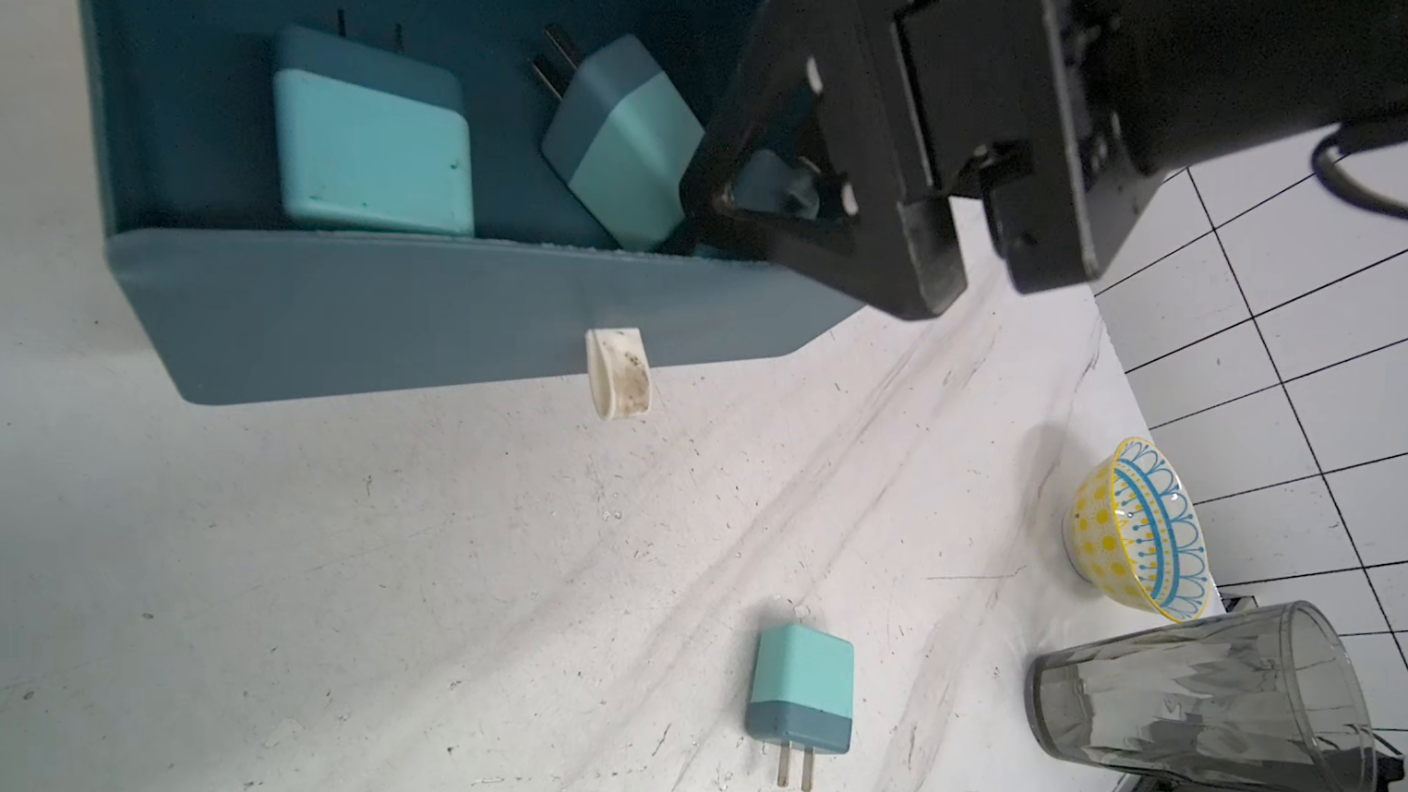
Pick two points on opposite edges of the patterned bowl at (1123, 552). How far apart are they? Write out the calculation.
Actual size ≈ 12.0 cm
Edge pixels: (1086, 476), (1206, 604)
Size in pixels = √((1206 − 1086)² + (604 − 476)²) = 175 px
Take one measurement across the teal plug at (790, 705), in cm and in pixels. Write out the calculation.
Actual size ≈ 4.4 cm
Edge pixels: (749, 699), (851, 716)
Size in pixels = √((851 − 749)² + (716 − 699)²) = 103 px
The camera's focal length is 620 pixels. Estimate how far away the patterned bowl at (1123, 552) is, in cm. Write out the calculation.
Distance from the camera = focal length × actual size / size in pixels = 620 × 12.0 / 175 = 42.5 cm
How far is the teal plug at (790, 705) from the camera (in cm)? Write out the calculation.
Distance from the camera = focal length × actual size / size in pixels = 620 × 4.4 / 103 = 26.5 cm
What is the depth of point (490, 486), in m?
0.238
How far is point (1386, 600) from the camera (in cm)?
53.3
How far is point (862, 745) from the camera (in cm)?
30.6
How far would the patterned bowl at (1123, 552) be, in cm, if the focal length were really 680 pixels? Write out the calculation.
Distance from the camera = focal length × actual size / size in pixels = 680 × 12.0 / 175 = 46.6 cm
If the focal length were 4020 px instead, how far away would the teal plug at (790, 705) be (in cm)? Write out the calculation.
Distance from the camera = focal length × actual size / size in pixels = 4020 × 4.4 / 103 = 171.7 cm
